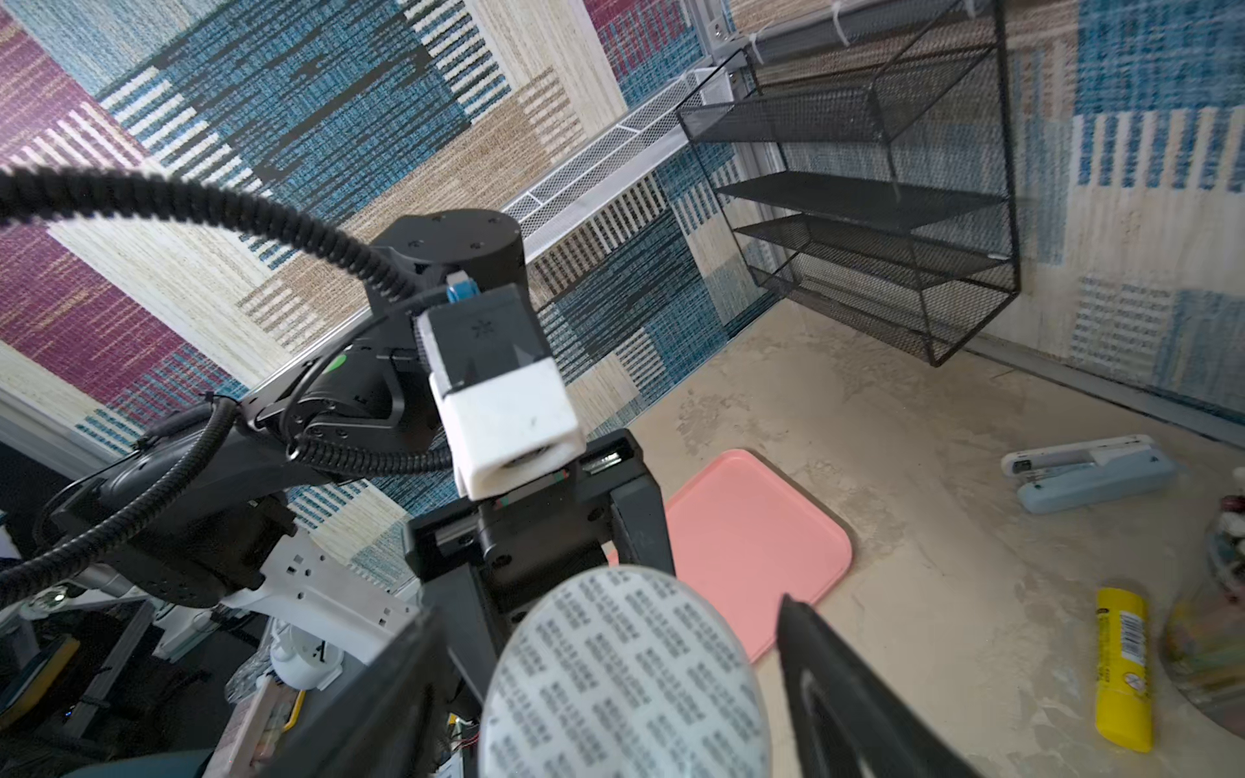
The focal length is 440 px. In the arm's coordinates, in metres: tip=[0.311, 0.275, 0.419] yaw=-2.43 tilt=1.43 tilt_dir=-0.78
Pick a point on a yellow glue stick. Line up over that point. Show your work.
Yellow glue stick: at (1126, 725)
Spot straight below the gripper: below the picture
Offset right in the picture ≈ 0.185 m
Offset up in the picture ≈ 0.069 m
Picture right, in the arm's axes = (cos(yaw), sin(yaw)) = (cos(-2.43), sin(-2.43)) = (-0.757, -0.653)
Picture up, in the arm's axes = (-sin(yaw), cos(yaw)) = (0.653, -0.757)
Move = offset right × picture right + offset up × picture up = 0.185 × (-0.757, -0.653) + 0.069 × (0.653, -0.757) = (-0.095, -0.173) m
Target = tip + move = (0.311, 0.275) + (-0.095, -0.173) = (0.216, 0.102) m
Distance to move = √((-0.095)² + (-0.173)²) = 0.197 m
Lined up before moving (within 0.02 m)? 0.197 ≥ 0.02, so no
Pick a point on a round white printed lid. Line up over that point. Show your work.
Round white printed lid: at (637, 698)
Spot straight below the gripper: below the picture
Offset right in the picture ≈ 0.005 m
Offset up in the picture ≈ -0.014 m (measured in the arm's xy plane; from this camera angle, the point appears above the landing spot)
Picture right, in the arm's axes = (cos(yaw), sin(yaw)) = (cos(-2.43), sin(-2.43)) = (-0.757, -0.653)
Picture up, in the arm's axes = (-sin(yaw), cos(yaw)) = (0.653, -0.757)
Move = offset right × picture right + offset up × picture up = 0.005 × (-0.757, -0.653) + (-0.014) × (0.653, -0.757) = (-0.013, 0.007) m
Target = tip + move = (0.311, 0.275) + (-0.013, 0.007) = (0.298, 0.282) m
Distance to move = √((-0.013)² + 0.007²) = 0.015 m
Lined up before moving (within 0.02 m)? 0.015 < 0.02, so yes
